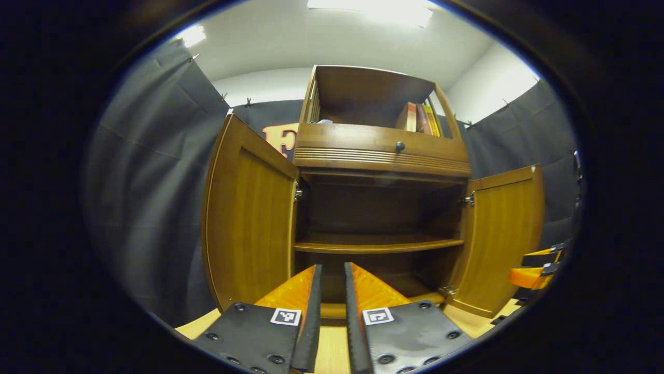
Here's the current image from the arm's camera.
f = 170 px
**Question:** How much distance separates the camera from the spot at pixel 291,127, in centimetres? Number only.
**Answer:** 96.4

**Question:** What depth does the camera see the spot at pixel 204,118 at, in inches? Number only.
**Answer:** 29.0

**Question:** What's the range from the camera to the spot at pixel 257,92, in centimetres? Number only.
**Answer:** 157.9

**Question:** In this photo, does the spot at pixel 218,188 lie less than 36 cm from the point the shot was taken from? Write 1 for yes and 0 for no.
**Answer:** 1

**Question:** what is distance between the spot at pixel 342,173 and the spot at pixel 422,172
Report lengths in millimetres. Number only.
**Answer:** 225

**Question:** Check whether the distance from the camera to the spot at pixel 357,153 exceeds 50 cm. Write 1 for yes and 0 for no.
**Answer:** 0

